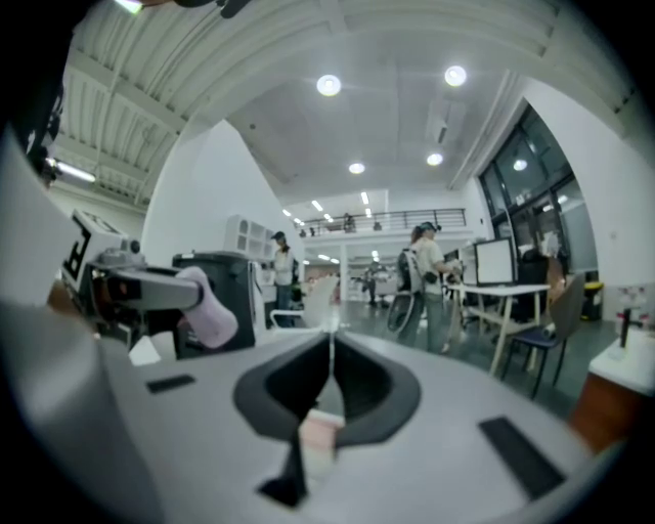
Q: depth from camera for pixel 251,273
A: Pixel 251,273 has a depth from the camera of 118cm.
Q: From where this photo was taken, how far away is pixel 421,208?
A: Looking through the camera, pixel 421,208 is about 569cm away.
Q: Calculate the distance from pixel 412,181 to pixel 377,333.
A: A string stretched from pixel 412,181 to pixel 377,333 would measure 637cm.
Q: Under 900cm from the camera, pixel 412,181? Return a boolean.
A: True
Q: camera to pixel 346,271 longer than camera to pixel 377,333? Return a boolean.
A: True
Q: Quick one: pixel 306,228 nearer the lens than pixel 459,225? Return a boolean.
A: False
